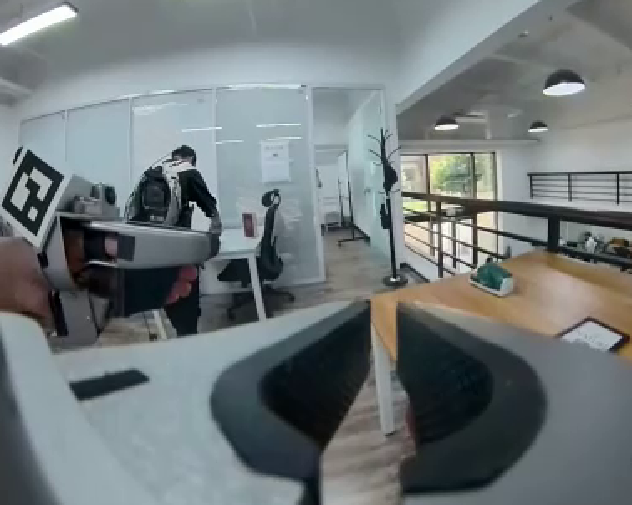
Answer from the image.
Query: Could you estimate how far the spot at <606, 134> is from the camera? [centimetres] Answer in JSON.
Result: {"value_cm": 311}
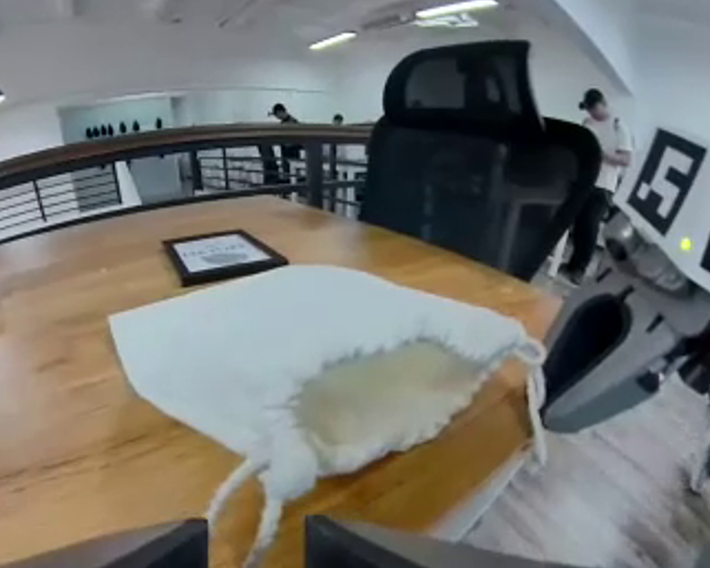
Query: Could you estimate how far the spot at <366, 248> is from the camera? [centimetres] Answer in JSON.
Result: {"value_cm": 60}
